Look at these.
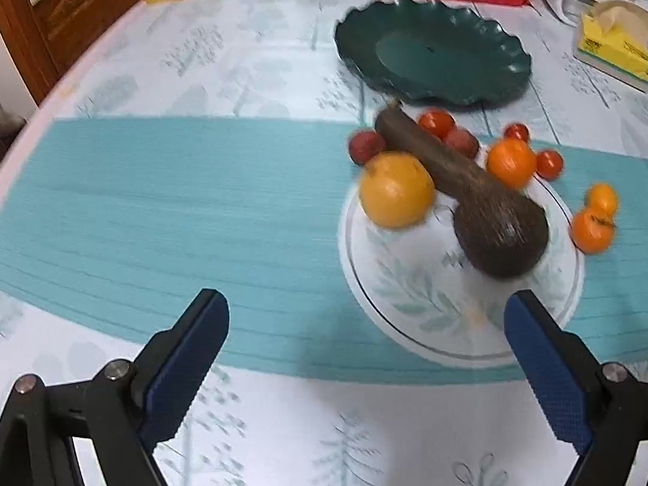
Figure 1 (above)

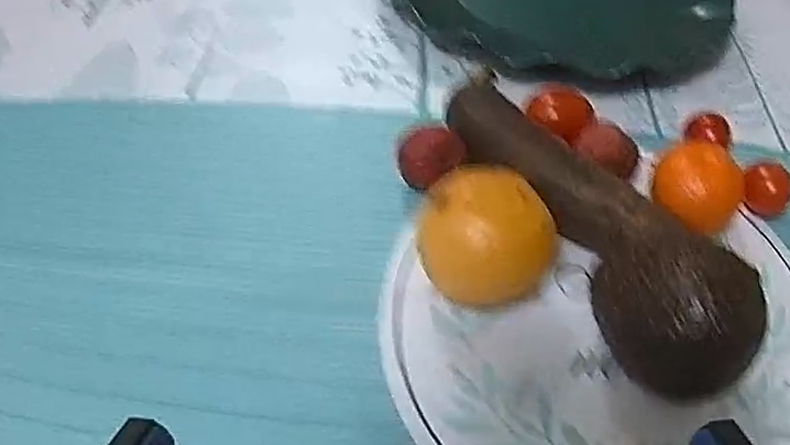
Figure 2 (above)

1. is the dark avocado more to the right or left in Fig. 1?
right
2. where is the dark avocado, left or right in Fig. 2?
right
